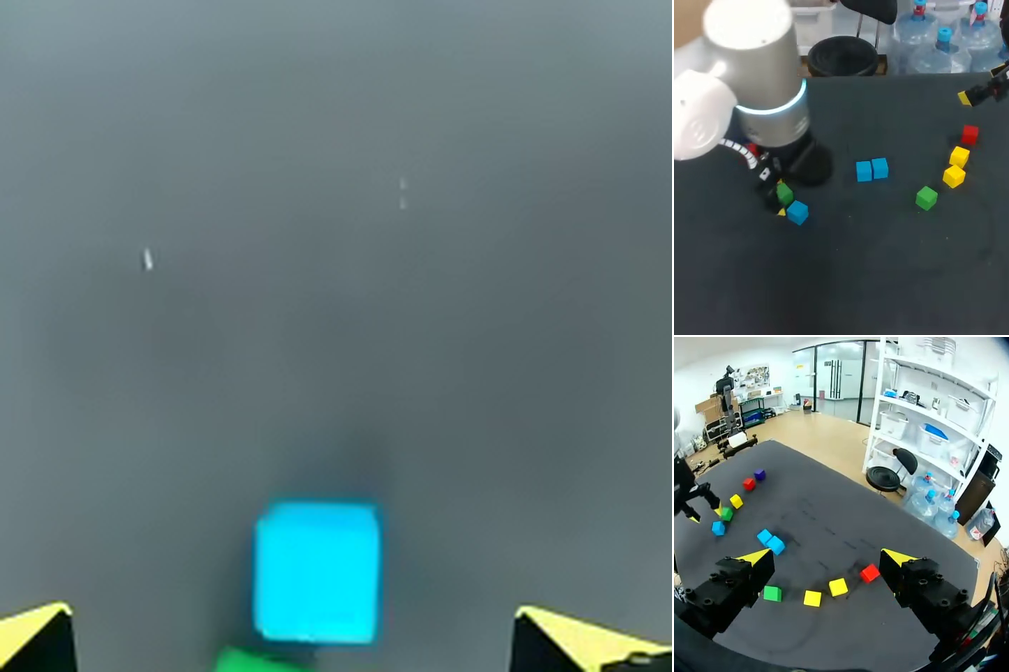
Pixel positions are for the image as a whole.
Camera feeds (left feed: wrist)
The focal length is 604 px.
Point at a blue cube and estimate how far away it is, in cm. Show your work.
Location: (318, 567)
Endpoints: (252, 573), (381, 573)
Apparent span = 381 - 252 = 129 px
Actual span ≈ 3.2 cm
Depth = focal length × actual span / apparent span = 604 × 3.2 / 129 = 15.0 cm
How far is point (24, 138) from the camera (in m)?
0.178
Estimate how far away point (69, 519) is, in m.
0.182
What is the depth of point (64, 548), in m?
0.183
